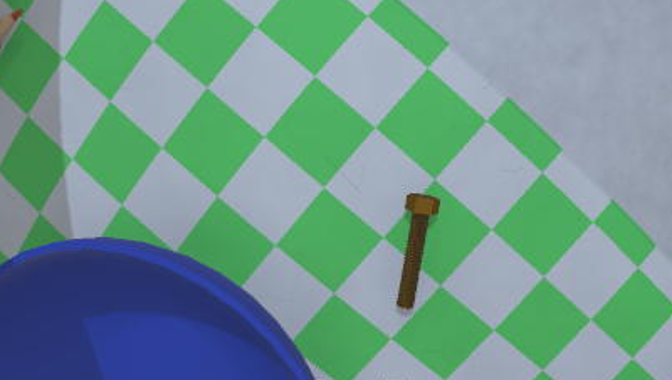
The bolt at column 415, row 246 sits 24 centimetres from the camera.
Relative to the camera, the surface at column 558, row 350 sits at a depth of 25 centimetres.
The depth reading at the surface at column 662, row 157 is 114 centimetres.
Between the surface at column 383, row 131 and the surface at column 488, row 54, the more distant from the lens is the surface at column 488, row 54.
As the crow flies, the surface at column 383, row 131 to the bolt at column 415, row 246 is 5 centimetres.
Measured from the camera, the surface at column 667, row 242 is 116 centimetres away.
